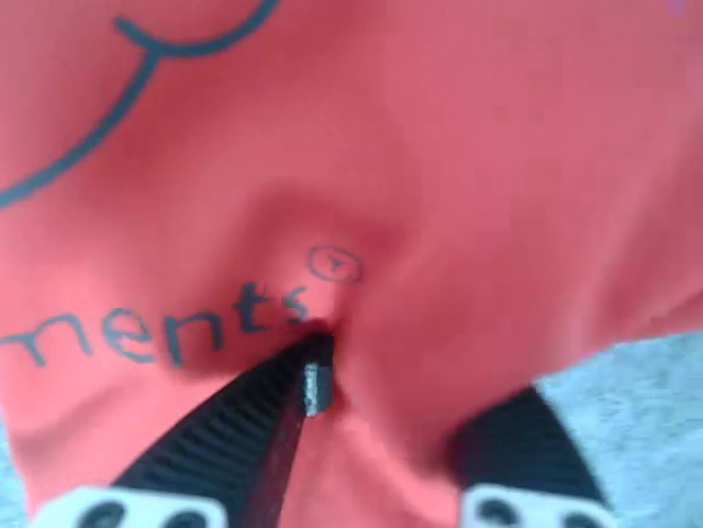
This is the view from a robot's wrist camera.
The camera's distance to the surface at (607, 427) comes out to 5.6 in.
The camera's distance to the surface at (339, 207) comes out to 4.2 in.
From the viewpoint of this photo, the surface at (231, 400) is 3.9 in away.
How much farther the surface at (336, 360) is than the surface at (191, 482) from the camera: 1.5 in.
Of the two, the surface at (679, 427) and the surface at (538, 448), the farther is the surface at (679, 427).
